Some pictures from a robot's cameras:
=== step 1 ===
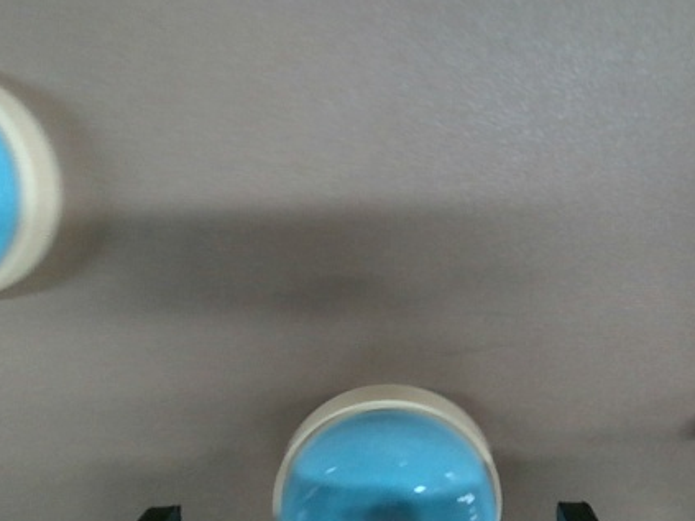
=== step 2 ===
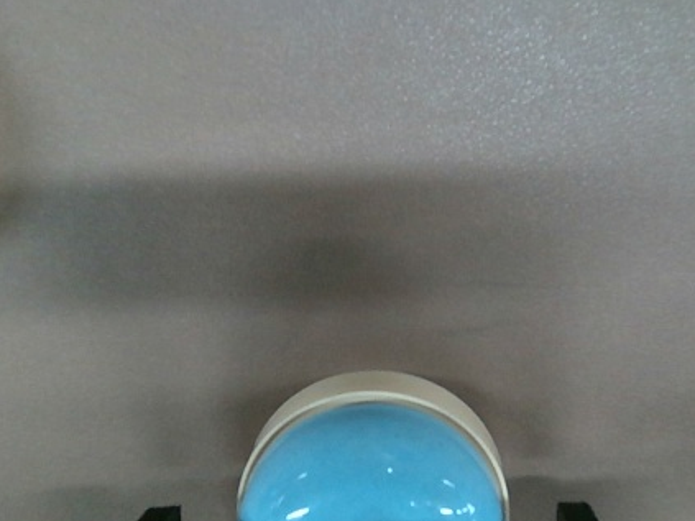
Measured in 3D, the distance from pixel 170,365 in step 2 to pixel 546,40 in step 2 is 11 centimeters.
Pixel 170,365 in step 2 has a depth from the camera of 15 centimeters.
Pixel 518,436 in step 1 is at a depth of 18 centimeters.
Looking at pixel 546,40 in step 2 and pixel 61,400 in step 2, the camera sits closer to pixel 546,40 in step 2.
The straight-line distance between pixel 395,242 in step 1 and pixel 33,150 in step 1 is 10 centimeters.
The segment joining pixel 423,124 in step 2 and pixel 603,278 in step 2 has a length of 5 centimeters.
